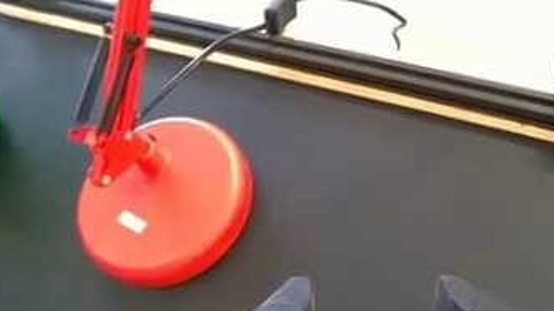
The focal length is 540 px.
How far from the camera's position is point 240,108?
507 mm

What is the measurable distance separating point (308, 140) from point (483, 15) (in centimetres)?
133.8

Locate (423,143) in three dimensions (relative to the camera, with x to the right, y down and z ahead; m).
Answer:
(0.120, -0.009, 0.433)

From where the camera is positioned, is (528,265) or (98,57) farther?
(98,57)

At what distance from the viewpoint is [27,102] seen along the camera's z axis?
1.940 feet

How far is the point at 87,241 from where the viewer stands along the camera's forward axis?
44.6cm

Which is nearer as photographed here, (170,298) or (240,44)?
(170,298)

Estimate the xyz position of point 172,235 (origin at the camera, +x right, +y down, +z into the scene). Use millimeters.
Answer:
(-80, 63, 425)

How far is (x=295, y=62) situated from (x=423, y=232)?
0.204m

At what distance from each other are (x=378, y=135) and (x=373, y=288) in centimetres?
13.3

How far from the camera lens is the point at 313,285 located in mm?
398

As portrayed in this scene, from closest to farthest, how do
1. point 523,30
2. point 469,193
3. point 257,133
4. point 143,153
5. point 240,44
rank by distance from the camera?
1. point 469,193
2. point 143,153
3. point 257,133
4. point 240,44
5. point 523,30

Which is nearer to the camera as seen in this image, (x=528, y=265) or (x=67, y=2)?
(x=528, y=265)

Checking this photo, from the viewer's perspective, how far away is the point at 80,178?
51.9 centimetres

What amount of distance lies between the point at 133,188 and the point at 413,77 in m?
0.251

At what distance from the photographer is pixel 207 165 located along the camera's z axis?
1.475ft

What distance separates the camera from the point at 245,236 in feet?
1.430

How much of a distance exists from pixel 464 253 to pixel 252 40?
285 millimetres

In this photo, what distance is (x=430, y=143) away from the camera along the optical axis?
0.431 m

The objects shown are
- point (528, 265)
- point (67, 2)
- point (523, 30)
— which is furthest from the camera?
point (523, 30)

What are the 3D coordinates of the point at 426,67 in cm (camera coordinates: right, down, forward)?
(12.8, -7.5, 45.6)

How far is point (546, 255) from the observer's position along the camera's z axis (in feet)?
1.171

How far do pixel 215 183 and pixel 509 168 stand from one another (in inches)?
9.09
